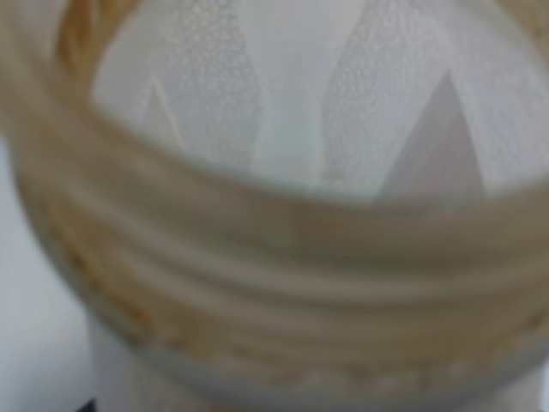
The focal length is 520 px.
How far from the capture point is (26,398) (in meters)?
0.211

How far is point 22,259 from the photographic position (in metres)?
0.245

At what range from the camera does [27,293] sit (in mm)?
236

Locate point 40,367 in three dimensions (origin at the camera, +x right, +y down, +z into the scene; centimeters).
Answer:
(-9.6, 6.6, 21.7)

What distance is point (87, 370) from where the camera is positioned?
0.701 ft

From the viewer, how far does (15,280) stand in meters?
0.240

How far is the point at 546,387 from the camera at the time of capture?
0.201 meters

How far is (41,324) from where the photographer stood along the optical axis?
0.227 metres

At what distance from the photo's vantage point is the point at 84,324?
22.6 cm

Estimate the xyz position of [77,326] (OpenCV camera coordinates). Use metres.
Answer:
(-0.084, 0.050, 0.224)

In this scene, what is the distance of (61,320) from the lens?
0.227m
